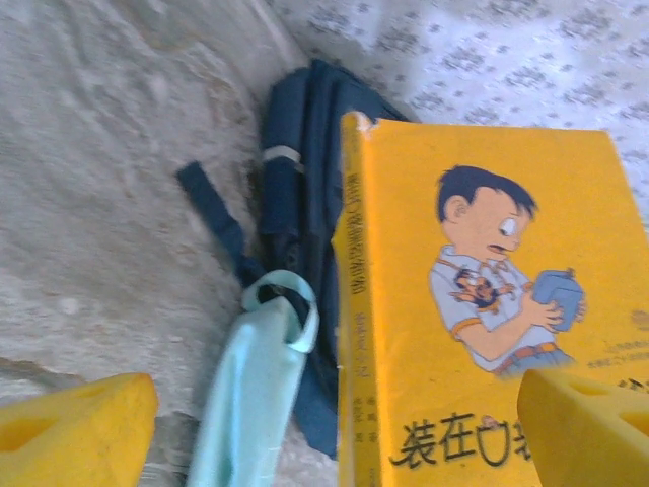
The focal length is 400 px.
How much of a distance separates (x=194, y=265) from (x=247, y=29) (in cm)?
24.2

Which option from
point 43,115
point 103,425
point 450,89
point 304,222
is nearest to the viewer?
point 103,425

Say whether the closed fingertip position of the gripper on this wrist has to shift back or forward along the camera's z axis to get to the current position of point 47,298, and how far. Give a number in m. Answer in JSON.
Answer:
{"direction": "forward", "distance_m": 0.135}

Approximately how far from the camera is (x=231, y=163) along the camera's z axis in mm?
364

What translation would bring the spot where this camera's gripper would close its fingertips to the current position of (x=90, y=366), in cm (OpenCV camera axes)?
(-14.7, 4.3, 15.4)

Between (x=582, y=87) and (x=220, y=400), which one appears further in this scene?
(x=582, y=87)

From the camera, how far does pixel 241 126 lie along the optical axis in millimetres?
377

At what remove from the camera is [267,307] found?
12.99 inches

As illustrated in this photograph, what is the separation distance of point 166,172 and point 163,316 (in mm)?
108

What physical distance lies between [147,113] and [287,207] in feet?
0.458

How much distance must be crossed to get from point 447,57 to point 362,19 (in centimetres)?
11.8

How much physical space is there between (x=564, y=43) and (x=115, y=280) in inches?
21.10

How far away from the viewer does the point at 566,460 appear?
7.6 centimetres

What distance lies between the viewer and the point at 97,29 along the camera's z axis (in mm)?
262

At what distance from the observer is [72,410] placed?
73mm

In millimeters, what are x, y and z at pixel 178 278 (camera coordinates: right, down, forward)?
(-111, 27, 308)

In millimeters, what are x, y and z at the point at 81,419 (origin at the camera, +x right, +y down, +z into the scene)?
(-42, 31, 69)

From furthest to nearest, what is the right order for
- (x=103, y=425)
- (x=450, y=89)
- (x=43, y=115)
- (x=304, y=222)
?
(x=450, y=89) → (x=304, y=222) → (x=43, y=115) → (x=103, y=425)

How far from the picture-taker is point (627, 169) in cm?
66.0

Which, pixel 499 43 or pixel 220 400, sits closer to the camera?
pixel 220 400

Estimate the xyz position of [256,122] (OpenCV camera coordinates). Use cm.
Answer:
(-6.6, -12.1, 39.7)

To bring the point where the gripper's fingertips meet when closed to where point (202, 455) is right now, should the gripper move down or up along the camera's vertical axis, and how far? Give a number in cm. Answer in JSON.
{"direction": "down", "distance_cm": 11.5}

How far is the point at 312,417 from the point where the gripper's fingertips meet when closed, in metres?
0.331

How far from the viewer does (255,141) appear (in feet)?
1.292

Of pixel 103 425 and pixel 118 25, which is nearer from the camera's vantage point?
pixel 103 425

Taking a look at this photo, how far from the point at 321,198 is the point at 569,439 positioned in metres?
0.338

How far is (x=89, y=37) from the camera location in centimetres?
25.7
